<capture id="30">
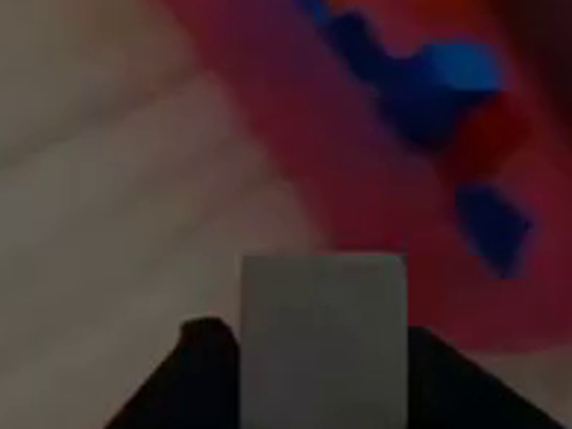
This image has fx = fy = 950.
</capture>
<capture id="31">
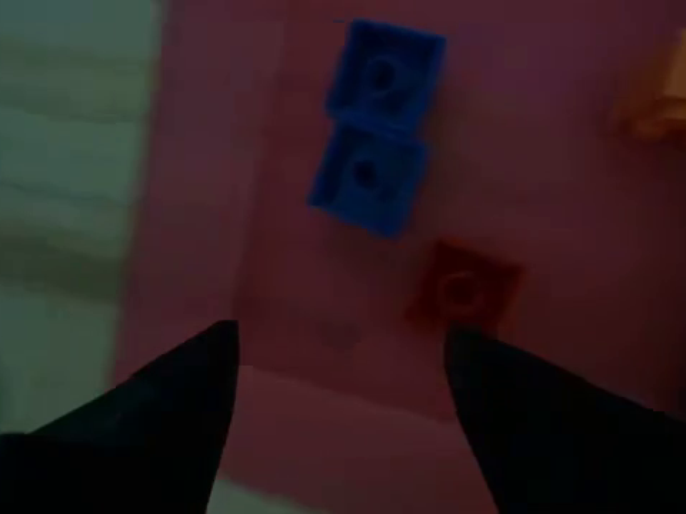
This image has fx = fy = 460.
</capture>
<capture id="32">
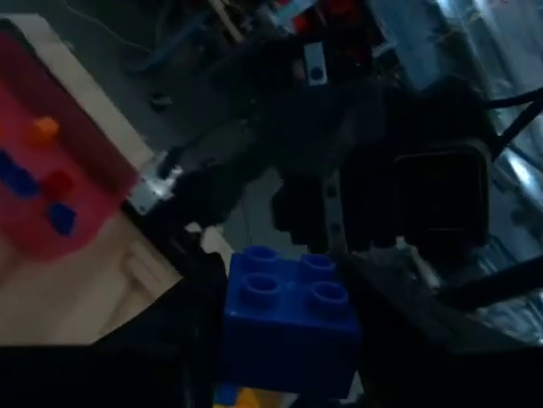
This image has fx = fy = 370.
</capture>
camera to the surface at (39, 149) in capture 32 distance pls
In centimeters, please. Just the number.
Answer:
48.7
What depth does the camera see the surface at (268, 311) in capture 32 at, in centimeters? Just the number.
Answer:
8.1
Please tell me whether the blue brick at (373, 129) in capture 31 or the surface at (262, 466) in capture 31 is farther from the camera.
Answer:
surface at (262, 466) in capture 31
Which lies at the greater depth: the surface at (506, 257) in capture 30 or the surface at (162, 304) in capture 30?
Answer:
surface at (506, 257) in capture 30
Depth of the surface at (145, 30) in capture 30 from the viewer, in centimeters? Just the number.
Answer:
37.1
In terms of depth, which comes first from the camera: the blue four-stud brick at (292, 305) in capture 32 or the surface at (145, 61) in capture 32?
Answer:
blue four-stud brick at (292, 305) in capture 32
